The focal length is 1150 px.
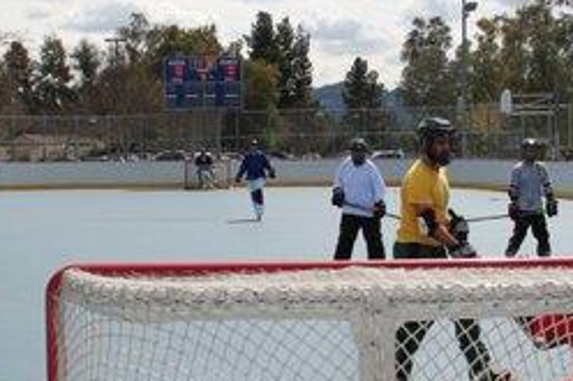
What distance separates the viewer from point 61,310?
11.0 ft

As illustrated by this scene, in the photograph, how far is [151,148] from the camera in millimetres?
44237

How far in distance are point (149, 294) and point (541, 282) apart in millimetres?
1057

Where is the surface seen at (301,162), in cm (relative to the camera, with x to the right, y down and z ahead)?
(58, -106, 4404)

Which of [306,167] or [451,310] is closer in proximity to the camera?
[451,310]

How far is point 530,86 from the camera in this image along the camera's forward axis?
64.7 meters

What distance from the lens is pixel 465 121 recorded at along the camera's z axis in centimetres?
4039

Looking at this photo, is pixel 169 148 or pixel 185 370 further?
pixel 169 148

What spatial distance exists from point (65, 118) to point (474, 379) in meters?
41.5

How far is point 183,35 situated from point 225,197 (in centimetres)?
4586

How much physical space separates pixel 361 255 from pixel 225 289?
11.6 metres

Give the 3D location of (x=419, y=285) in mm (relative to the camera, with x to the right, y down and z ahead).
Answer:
(348, 248, 2986)

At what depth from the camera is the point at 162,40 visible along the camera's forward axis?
77.4 metres

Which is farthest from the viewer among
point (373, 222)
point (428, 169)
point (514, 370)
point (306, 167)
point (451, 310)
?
point (306, 167)

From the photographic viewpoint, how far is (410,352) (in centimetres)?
316

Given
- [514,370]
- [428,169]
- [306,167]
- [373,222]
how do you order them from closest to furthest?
[514,370], [428,169], [373,222], [306,167]

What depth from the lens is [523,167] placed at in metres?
11.8

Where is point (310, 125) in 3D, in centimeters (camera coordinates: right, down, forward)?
(97, -257, 4560)

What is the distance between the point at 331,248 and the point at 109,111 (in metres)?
53.9

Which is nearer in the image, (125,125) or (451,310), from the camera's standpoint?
(451,310)

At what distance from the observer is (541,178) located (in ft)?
38.5

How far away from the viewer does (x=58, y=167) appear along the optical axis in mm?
41882

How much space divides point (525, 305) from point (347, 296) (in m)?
0.49
